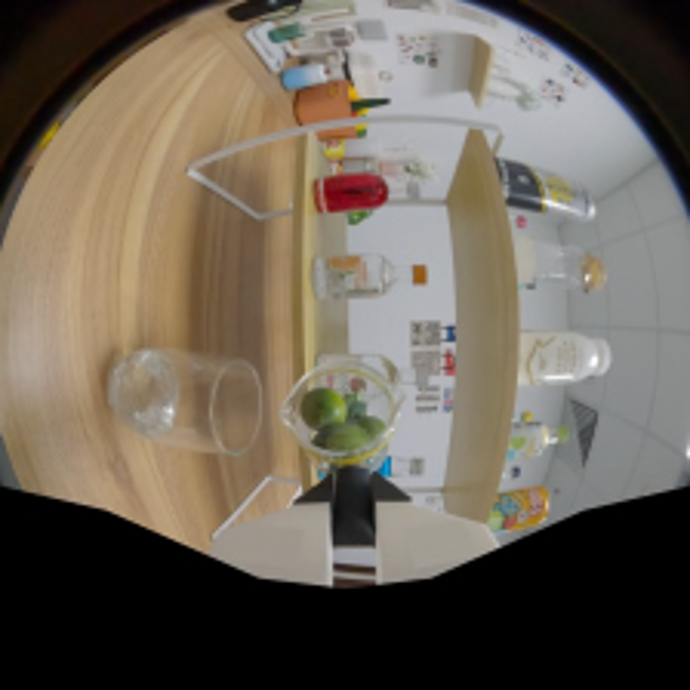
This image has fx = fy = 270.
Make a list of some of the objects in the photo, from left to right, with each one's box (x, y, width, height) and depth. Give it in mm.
1. clear drinking glass: [108, 348, 154, 108]; 132 mm
2. clear glass bottle: [311, 253, 117, 46]; 214 mm
3. red bottle: [314, 172, 74, 41]; 217 mm
4. wooden shelf: [444, 129, 74, 392]; 228 mm
5. clear glass bottle: [505, 422, 65, 40]; 200 mm
6. white bottle: [518, 333, 95, 52]; 186 mm

